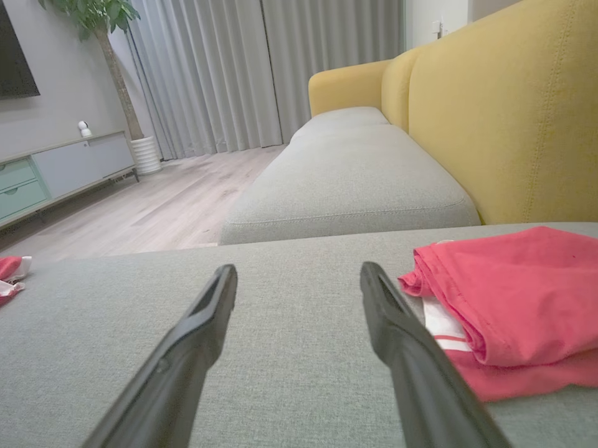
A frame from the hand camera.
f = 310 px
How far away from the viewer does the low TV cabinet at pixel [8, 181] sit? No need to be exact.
I'd estimate 185 centimeters.
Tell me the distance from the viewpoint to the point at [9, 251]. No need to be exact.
Maybe 176 centimeters.
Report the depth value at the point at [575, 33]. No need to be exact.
The camera is 42 centimeters from the point at [575, 33].
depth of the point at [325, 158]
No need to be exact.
97 centimeters, roughly.
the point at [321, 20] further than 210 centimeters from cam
yes
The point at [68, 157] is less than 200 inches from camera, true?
yes
